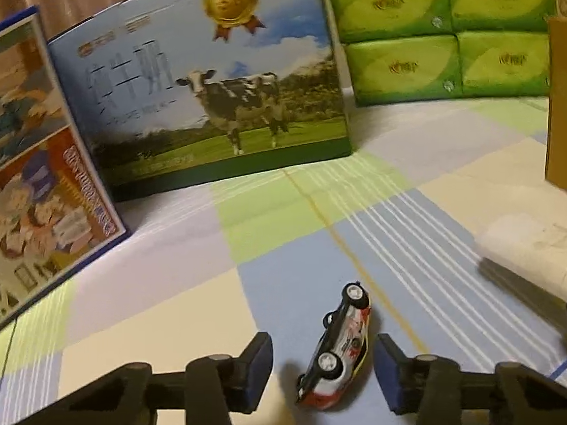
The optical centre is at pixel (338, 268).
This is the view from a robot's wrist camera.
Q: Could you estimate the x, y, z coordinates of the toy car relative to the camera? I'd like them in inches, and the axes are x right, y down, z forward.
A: 0.3, 1.7, 6.0
